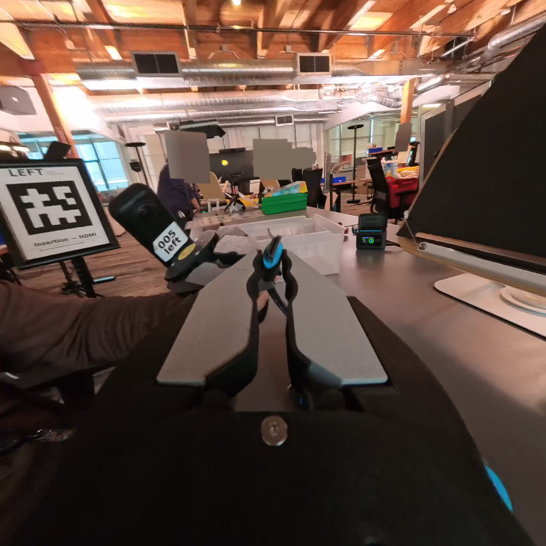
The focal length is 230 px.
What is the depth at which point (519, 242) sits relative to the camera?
0.262 metres

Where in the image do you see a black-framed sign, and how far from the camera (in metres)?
(53, 211), 0.684 metres

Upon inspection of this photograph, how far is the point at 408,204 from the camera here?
8.240ft

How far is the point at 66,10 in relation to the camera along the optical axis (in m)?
3.201

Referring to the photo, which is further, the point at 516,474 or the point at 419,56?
the point at 419,56

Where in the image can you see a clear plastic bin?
[310,239]

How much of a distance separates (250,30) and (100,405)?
15.429ft

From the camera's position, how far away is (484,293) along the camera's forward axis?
1.231ft

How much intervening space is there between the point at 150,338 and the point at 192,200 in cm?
249.2

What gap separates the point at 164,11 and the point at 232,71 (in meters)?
1.168

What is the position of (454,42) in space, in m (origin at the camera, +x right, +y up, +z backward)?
(3.628, 4.620, -4.591)

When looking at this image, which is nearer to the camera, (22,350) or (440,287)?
(22,350)

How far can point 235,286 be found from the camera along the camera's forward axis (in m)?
0.101

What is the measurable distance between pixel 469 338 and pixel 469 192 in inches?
8.01

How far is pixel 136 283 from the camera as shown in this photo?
270.2 centimetres

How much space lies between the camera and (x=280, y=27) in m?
3.967

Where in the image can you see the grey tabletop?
(413, 310)

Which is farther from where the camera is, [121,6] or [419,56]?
[419,56]

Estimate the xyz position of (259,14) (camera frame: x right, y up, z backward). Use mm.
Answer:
(-208, 4067, -3602)

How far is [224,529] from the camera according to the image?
0.038 metres
